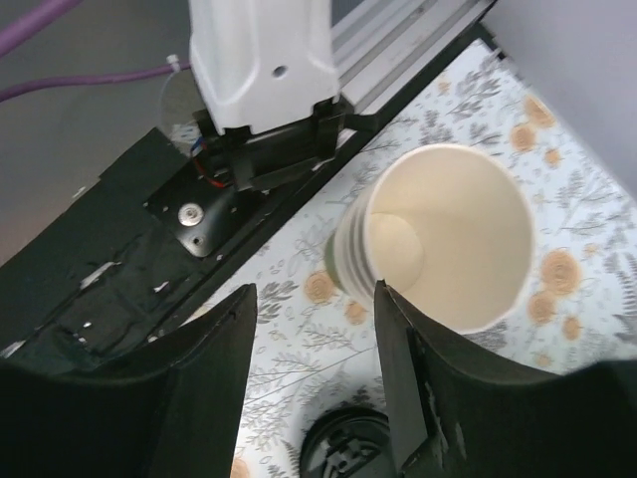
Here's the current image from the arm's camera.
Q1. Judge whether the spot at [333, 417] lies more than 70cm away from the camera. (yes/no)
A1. No

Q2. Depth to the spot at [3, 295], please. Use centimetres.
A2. 30.4

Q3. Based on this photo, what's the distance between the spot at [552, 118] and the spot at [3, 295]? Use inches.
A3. 21.0

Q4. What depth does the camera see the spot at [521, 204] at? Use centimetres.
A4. 18.9

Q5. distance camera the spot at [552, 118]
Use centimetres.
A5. 40.9

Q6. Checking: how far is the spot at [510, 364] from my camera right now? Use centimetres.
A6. 7.6

